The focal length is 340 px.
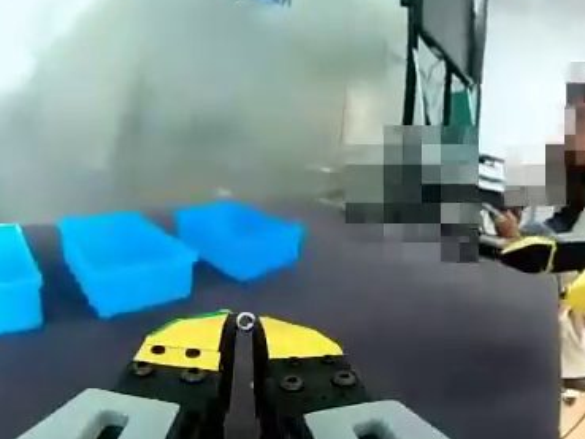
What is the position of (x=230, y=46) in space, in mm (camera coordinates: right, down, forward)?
(-130, -377, 657)

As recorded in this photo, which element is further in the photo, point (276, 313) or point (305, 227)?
point (305, 227)

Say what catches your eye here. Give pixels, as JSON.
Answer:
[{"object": "frosted glass wall", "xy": [130, 43]}]

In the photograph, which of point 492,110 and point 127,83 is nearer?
point 127,83

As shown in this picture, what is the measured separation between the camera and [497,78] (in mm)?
2402

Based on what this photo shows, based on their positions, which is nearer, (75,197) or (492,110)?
(75,197)

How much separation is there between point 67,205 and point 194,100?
329 millimetres

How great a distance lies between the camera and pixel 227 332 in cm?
9.9

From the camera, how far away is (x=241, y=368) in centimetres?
26.1

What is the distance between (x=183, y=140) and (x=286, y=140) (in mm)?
318

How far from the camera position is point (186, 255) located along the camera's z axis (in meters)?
0.349

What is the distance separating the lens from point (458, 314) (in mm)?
380

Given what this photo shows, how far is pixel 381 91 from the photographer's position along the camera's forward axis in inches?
48.19

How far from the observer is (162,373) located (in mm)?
73

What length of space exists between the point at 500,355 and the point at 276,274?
305 millimetres

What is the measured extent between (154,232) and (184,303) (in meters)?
0.112

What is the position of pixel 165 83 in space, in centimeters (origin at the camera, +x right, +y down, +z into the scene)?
(-24.0, -25.9, 57.1)

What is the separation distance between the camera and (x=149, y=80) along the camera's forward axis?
54.3 centimetres
